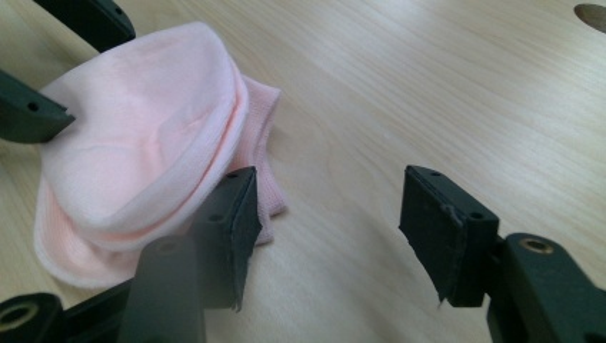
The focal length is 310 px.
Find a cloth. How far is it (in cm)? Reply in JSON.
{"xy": [170, 126], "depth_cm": 9.9}
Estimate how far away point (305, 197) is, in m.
0.124
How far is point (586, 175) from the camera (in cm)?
14.5
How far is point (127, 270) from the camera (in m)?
0.084
